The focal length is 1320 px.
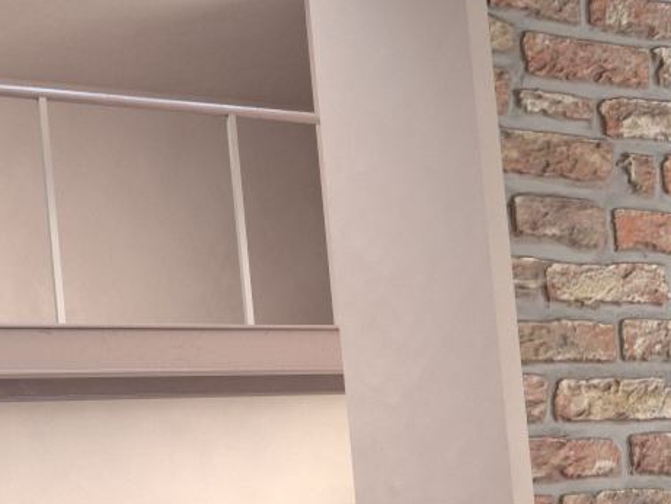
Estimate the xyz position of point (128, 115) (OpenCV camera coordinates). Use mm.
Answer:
(-1308, -834, 8628)

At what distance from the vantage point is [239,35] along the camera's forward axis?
806 cm

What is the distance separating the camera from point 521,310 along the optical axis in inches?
70.3

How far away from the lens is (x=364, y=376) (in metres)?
2.01

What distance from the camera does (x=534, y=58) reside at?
74.2 inches

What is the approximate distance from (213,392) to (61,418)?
0.78 metres

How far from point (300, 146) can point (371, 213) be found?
23.8 feet

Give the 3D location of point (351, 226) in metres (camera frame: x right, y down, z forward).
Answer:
(0.02, -0.03, 2.06)

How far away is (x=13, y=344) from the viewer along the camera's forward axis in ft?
17.2

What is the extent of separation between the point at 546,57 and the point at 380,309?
410 mm

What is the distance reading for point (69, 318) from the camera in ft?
26.5

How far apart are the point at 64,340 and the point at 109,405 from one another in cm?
85

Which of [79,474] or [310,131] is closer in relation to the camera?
[79,474]

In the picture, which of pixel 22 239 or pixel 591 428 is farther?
pixel 22 239

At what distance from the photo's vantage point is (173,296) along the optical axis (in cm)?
847

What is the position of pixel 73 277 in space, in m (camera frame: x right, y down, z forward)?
(-1.60, 0.15, 8.15)

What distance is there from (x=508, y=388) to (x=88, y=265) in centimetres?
673

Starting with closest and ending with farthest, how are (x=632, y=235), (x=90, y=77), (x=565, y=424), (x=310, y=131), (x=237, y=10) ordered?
(x=565, y=424)
(x=632, y=235)
(x=237, y=10)
(x=90, y=77)
(x=310, y=131)

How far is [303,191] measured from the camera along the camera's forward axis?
917 centimetres

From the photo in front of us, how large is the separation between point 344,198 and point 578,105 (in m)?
0.38

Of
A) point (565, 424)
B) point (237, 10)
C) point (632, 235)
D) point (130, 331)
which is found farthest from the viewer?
point (237, 10)

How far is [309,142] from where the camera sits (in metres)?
9.28
